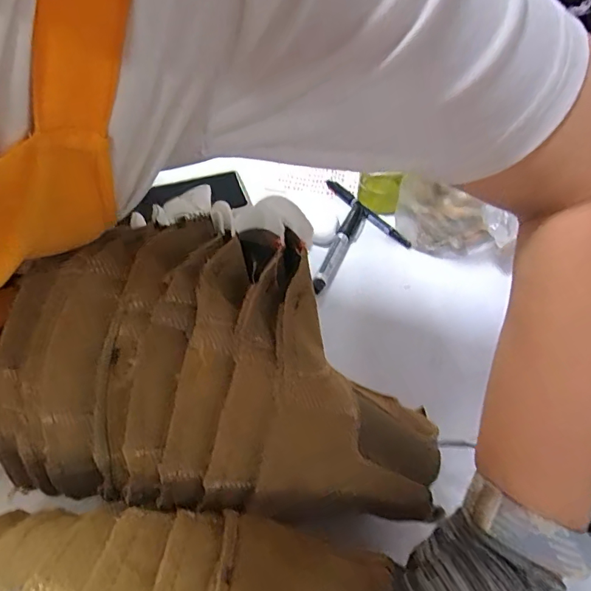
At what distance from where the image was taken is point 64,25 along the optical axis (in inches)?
6.46

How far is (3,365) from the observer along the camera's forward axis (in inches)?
11.46

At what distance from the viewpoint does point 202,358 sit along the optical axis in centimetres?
27.0

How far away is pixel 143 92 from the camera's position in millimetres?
198

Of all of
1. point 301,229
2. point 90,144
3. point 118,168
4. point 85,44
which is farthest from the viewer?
point 301,229

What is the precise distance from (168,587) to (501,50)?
0.884 ft

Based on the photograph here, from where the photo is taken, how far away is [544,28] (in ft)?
0.648

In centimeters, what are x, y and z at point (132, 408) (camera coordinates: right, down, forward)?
(-9.3, 6.4, 26.8)

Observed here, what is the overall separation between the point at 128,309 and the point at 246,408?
0.095m

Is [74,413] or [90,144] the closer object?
[90,144]

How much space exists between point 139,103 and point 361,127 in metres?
0.101

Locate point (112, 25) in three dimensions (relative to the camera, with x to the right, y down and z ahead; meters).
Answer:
(-0.065, -0.096, 0.168)

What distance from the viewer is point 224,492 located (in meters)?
0.275

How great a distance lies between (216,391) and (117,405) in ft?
0.189

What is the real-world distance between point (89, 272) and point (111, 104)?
0.447 ft

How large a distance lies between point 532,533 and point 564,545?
0.015 metres

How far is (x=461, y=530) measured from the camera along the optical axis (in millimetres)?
262

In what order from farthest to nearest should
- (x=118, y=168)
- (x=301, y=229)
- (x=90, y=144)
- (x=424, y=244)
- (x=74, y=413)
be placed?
(x=424, y=244), (x=301, y=229), (x=74, y=413), (x=118, y=168), (x=90, y=144)

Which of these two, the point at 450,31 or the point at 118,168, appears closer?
the point at 450,31

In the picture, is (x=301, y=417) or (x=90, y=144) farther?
(x=301, y=417)

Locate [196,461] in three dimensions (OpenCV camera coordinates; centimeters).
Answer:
(-5.7, 9.5, 27.0)

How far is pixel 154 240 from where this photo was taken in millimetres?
340

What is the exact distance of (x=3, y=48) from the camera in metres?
0.159
